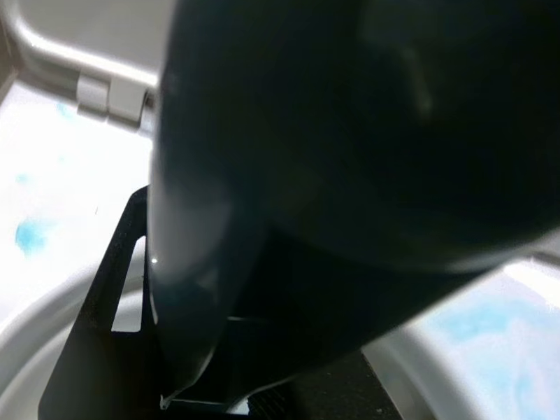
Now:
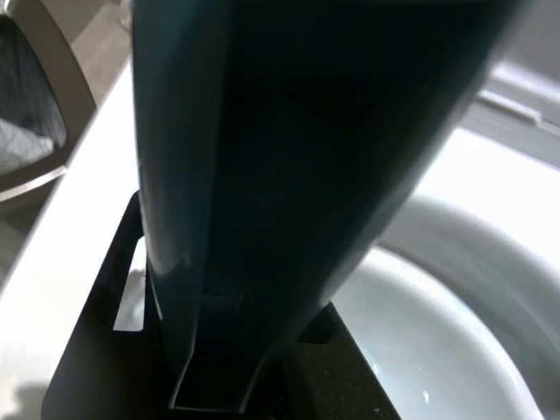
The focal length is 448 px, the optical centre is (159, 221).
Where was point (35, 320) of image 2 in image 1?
out of view
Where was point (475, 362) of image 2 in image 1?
hidden
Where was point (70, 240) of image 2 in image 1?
out of view
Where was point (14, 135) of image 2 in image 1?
out of view
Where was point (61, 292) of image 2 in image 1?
out of view
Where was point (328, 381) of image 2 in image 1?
on the gripper
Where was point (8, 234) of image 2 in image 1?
out of view
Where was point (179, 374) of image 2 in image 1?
on the gripper
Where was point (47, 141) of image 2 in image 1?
out of view
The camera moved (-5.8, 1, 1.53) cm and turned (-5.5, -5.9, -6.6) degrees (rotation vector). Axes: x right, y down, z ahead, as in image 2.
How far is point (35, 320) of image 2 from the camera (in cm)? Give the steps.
In image 1: out of view, so can't triangulate
Depth ≈ 19.5 cm
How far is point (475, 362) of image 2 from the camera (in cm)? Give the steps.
In image 1: hidden, so can't triangulate
Depth ≈ 27.3 cm
